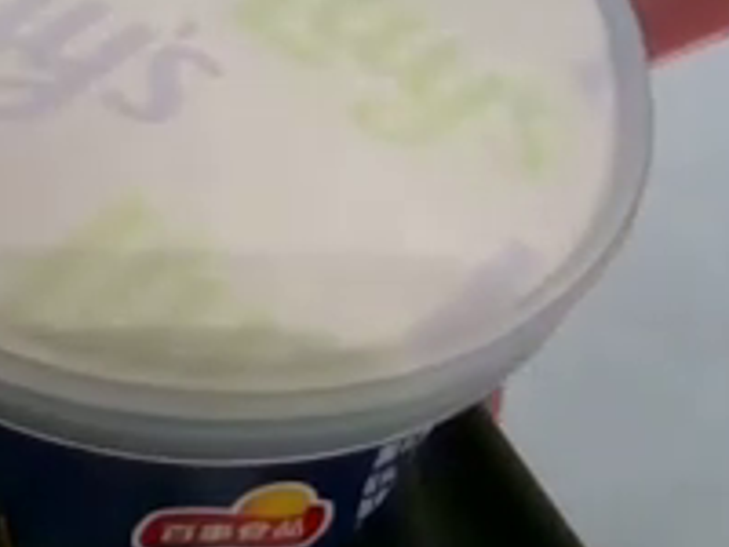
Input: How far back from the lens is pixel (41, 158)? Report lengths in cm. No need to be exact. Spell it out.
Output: seven centimetres
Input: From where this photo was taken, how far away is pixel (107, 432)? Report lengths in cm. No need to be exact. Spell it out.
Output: seven centimetres
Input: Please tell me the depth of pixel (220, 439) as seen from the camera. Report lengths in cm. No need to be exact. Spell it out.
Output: seven centimetres
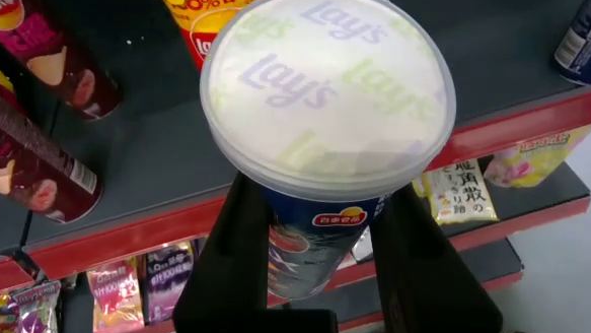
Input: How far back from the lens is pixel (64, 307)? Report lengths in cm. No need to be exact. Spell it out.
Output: seventy-three centimetres
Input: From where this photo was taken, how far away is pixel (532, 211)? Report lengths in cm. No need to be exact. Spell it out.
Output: sixty-eight centimetres
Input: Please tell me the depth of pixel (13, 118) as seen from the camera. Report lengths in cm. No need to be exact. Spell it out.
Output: twenty-seven centimetres
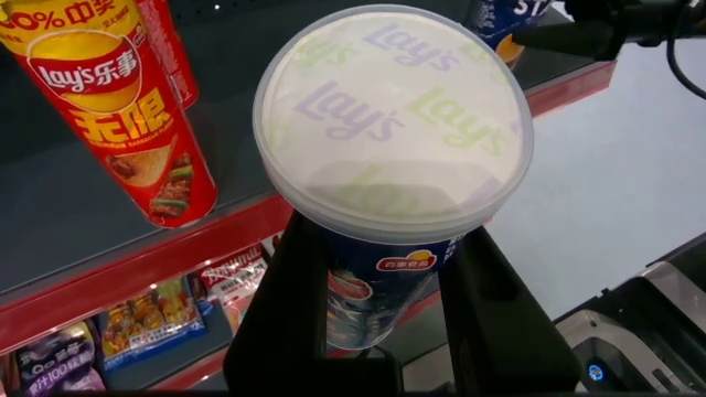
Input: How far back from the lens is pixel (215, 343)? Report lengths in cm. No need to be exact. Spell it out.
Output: sixty-five centimetres
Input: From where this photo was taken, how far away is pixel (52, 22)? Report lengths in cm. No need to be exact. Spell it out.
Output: fifteen centimetres
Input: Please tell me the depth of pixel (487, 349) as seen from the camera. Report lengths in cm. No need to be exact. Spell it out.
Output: seven centimetres
